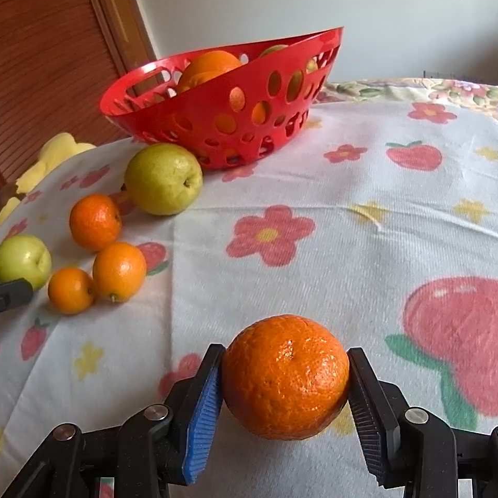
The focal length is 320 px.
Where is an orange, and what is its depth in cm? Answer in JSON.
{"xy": [285, 376], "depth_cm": 9.4}
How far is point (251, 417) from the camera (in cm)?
9.4
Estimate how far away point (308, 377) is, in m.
0.095
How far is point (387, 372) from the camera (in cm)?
12.9
